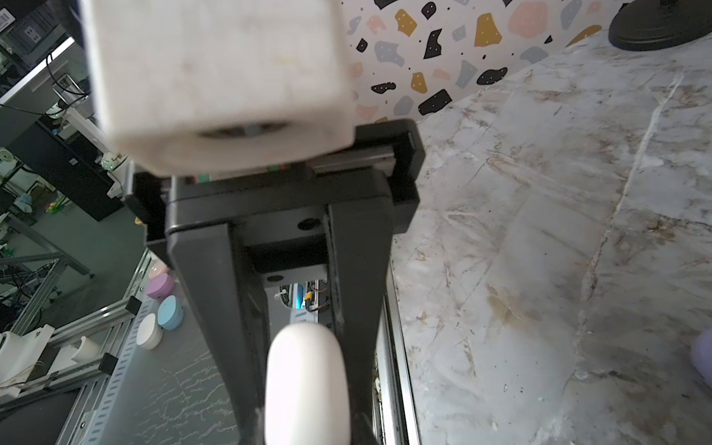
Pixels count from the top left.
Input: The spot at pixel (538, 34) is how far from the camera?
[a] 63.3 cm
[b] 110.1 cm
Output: [a] 63.3 cm
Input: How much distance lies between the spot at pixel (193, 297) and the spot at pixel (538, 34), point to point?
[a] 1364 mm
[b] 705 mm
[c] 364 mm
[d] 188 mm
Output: [b] 705 mm
